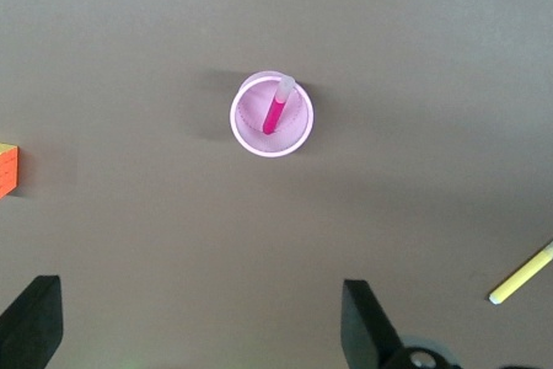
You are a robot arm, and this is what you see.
Compute the lateral displacement of the pink marker from the center of the fingertips. Report lengths in centimetres. For the pink marker: 6.6cm right.
How much lateral travel brings the tool tip in line with the pink cup (centimetres)? Best guess: 3.3cm right.
What vertical jog, in the tool frame, puts the fingertips in line with the pink marker (centimetres)? That's 7.3cm up, gripper frame.
what's the forward distance to the pink marker from the fingertips along the approach axis
Report lengths in centimetres. 36.2cm.
